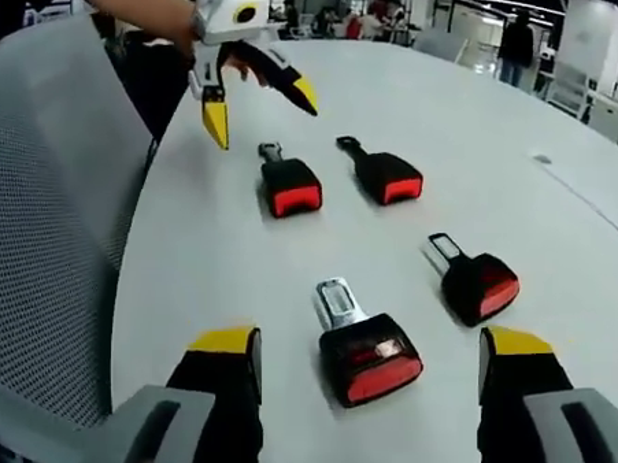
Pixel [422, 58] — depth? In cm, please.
103.3
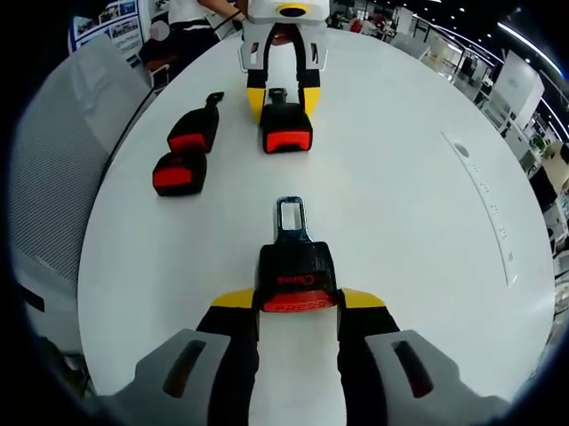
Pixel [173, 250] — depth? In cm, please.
13.8
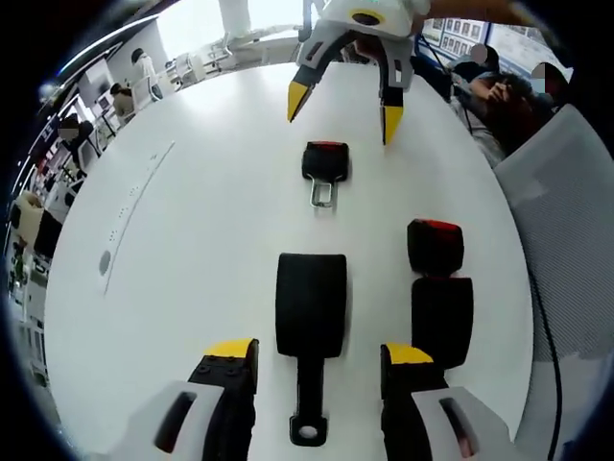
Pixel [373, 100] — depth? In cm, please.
29.5
